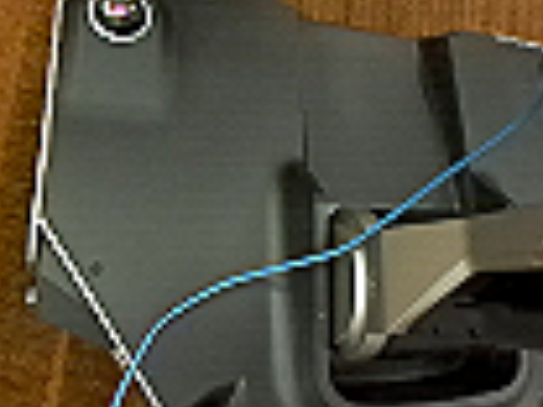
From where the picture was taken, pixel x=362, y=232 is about 354mm away.
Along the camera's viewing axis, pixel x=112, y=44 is 433mm out.
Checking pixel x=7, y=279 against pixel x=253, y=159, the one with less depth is pixel x=253, y=159.
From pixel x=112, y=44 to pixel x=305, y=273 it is 264mm.
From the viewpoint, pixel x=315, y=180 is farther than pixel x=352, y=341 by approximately 92mm.
